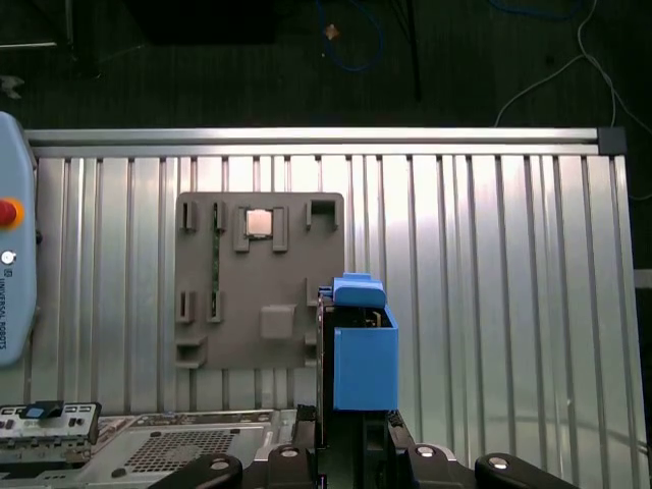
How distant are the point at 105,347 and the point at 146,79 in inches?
44.62

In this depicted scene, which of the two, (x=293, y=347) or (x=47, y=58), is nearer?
(x=293, y=347)

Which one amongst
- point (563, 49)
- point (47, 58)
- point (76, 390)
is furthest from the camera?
point (563, 49)

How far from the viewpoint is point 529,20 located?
1.436 m

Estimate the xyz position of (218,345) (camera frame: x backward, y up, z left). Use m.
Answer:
(-0.488, -0.117, 0.131)

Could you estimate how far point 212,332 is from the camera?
0.489m

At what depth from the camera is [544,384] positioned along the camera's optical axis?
0.512 metres

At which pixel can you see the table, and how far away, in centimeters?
(489,255), 52.1 centimeters

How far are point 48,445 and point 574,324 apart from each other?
1.971 feet

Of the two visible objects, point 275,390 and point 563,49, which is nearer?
point 275,390

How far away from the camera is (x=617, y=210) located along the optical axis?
0.534m

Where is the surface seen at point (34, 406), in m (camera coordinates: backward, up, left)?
(-0.355, -0.140, 0.260)

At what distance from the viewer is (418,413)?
501 millimetres

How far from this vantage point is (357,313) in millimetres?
129

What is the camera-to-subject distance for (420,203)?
1.717 ft

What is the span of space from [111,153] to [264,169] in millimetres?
194

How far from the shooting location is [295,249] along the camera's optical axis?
19.78 inches

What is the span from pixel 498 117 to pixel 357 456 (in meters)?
1.499
